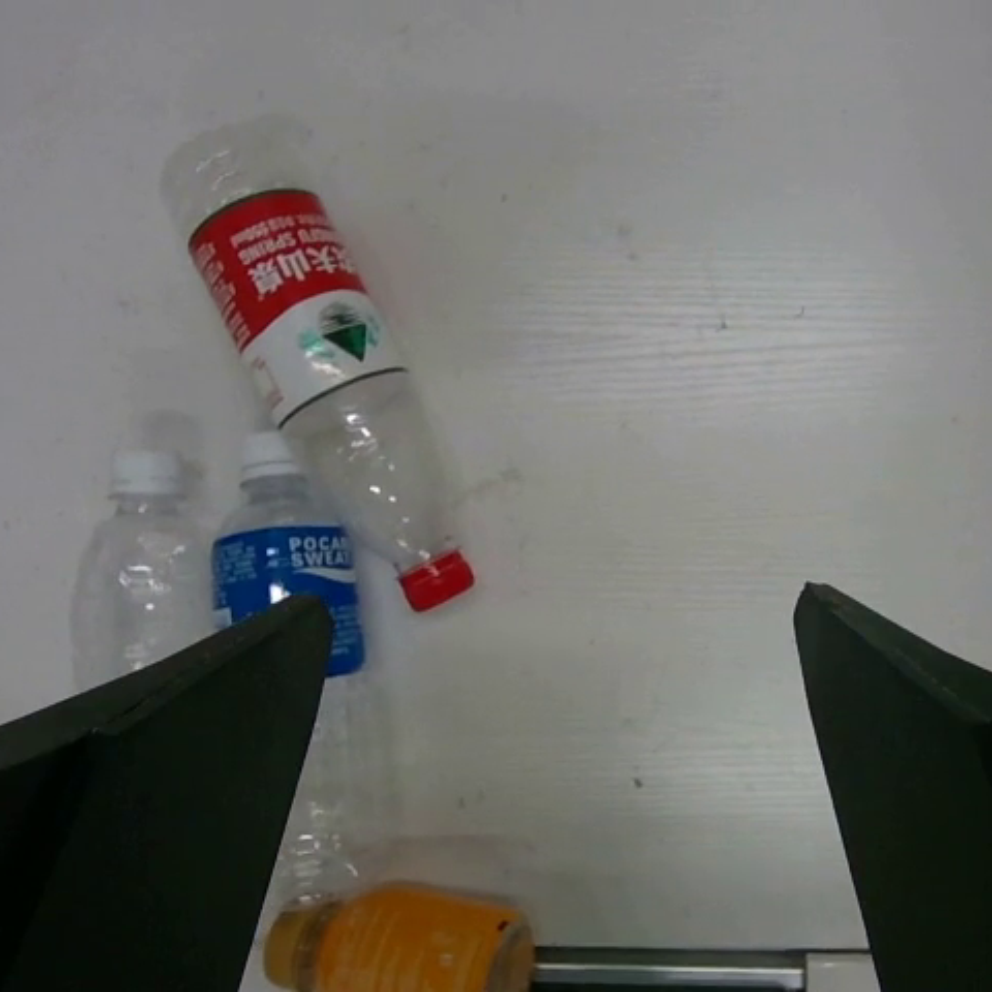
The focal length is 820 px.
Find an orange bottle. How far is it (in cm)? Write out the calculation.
Location: (399, 941)
Edge pixels: (267, 937), (532, 937)
Size in the image = 532 − 267 = 265 px
Actual size ≈ 12.4 cm
Distance from the camera = focal length × actual size ÷ size in the image = 820 × 12.4 ÷ 265 = 38.4 cm
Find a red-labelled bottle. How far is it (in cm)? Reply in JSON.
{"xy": [311, 350], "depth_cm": 34.1}
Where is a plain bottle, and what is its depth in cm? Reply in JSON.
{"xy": [127, 600], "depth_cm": 40.6}
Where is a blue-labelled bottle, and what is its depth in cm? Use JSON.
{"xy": [288, 556], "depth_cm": 35.5}
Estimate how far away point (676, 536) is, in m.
0.402
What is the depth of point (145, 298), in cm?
40.6
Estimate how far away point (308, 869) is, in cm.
41.1
